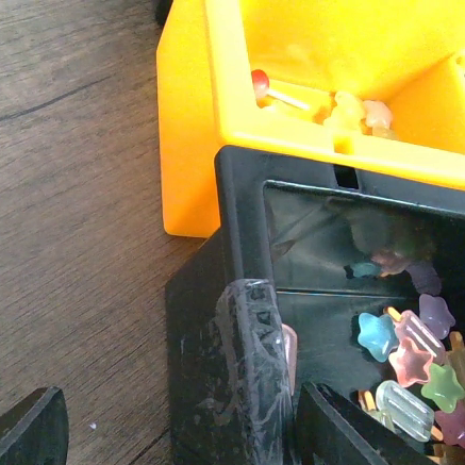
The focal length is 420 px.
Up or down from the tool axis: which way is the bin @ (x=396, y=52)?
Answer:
up
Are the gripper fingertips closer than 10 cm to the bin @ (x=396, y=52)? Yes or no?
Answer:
no
